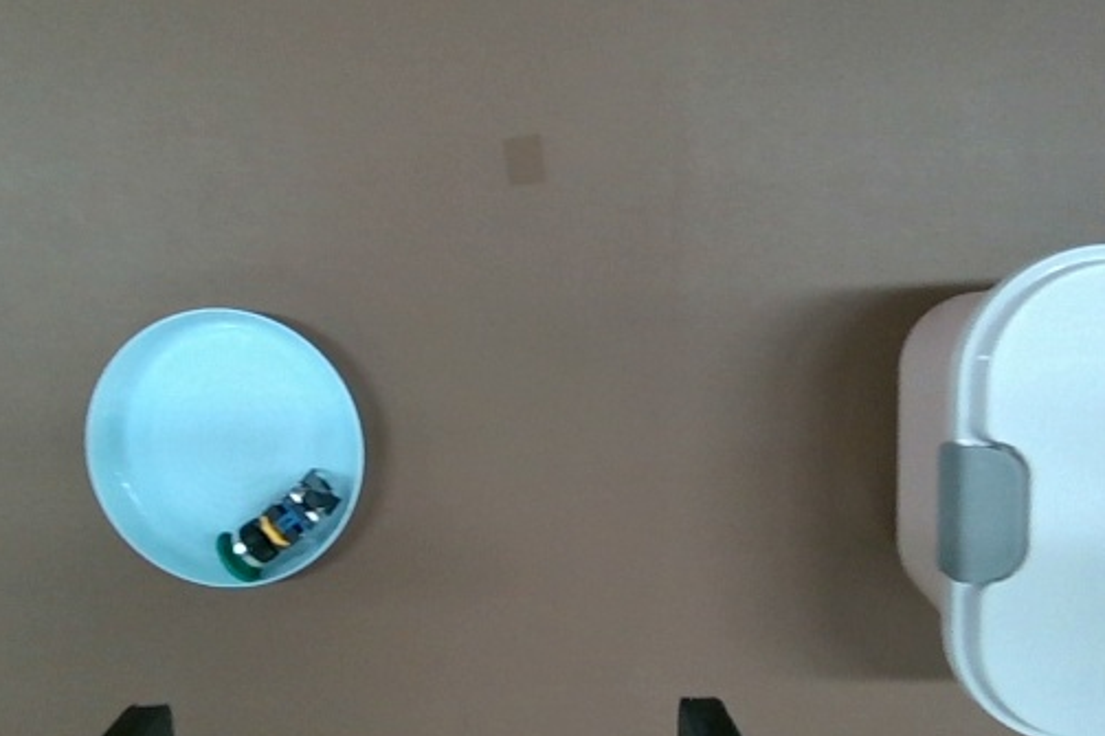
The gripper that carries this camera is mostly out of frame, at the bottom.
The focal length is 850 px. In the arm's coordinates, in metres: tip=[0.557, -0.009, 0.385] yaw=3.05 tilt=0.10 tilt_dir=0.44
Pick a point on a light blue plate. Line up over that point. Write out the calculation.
Light blue plate: pixel (218, 405)
Going straight down, the gripper lands at: (522, 405)
Offset right in the picture ≈ -0.202 m
Offset up in the picture ≈ 0.002 m
Picture right, in the arm's axes = (cos(yaw), sin(yaw)) = (cos(3.05), sin(3.05)) = (-0.996, 0.091)
Picture up, in the arm's axes = (-sin(yaw), cos(yaw)) = (-0.091, -0.996)
Move = offset right × picture right + offset up × picture up = -0.202 × (-0.996, 0.091) + 0.002 × (-0.091, -0.996) = (0.201, -0.020) m
New position = tip + move = (0.557, -0.009) + (0.201, -0.020) = (0.758, -0.029) m
Length of the move = √(0.201² + (-0.020)²) = 0.202 m
Lined up before moving (within 0.02 m)? 0.202 ≥ 0.02, so no
